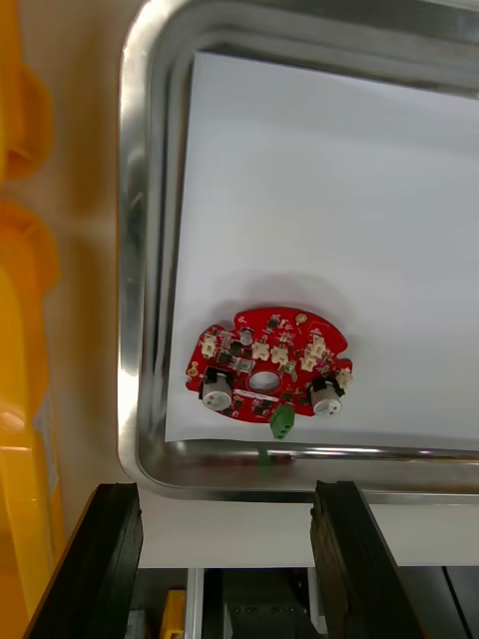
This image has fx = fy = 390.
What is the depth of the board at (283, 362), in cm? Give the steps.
Physical size ~ 8.5 cm
Endpoints: (187, 375), (337, 355)
Size in the image = sqrt((337 - 187)**2 + (375 - 355)**2) = 151 px
Distance = focal length * physical size / size in the image = 390 * 8.5 / 151 = 22.0 cm
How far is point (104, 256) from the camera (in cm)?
19.8
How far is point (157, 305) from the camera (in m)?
0.20
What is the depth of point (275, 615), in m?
0.52
